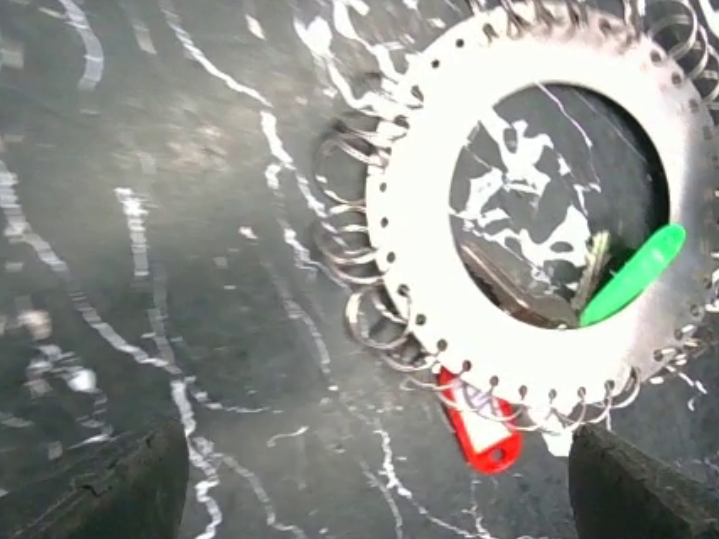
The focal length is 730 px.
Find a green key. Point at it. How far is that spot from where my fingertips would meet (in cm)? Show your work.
Where the fingertips would meet: pixel (375, 430), depth: about 14.9 cm
Green key: pixel (660, 247), depth: about 25.3 cm
Forward = object depth - fingertip depth = 25.3 - 14.9 = 10.4 cm
Right of the fingertips: about 9.7 cm
Down from the fingertips: about -5.1 cm
Straight-line distance = sqrt(forward^2 + right^2 + down^2) = sqrt(10.4^2 + 9.7^2 + (-5.1)^2) = 15.1 cm
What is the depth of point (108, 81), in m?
0.216
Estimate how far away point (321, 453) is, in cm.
25.1
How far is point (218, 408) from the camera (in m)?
0.239
